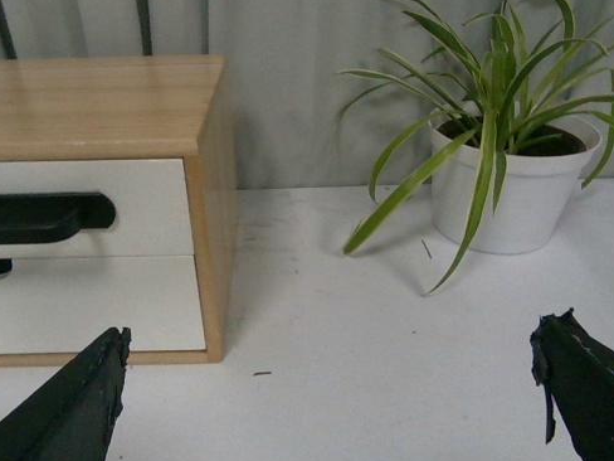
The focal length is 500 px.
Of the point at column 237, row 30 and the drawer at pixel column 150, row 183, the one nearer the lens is the drawer at pixel column 150, row 183.
